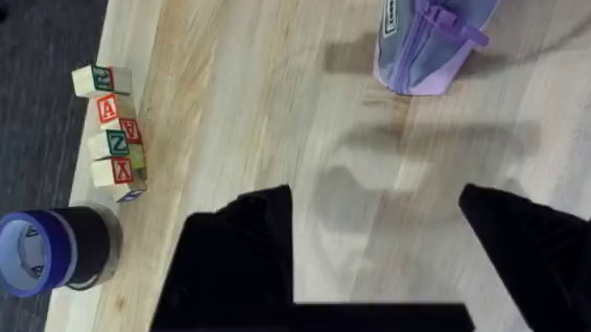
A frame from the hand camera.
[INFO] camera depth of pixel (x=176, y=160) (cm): 46.7
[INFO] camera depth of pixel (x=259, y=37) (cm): 42.3
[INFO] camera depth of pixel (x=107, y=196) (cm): 50.8
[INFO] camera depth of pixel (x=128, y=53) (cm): 48.8
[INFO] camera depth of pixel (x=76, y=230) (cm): 43.8
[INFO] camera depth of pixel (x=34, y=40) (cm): 179.2
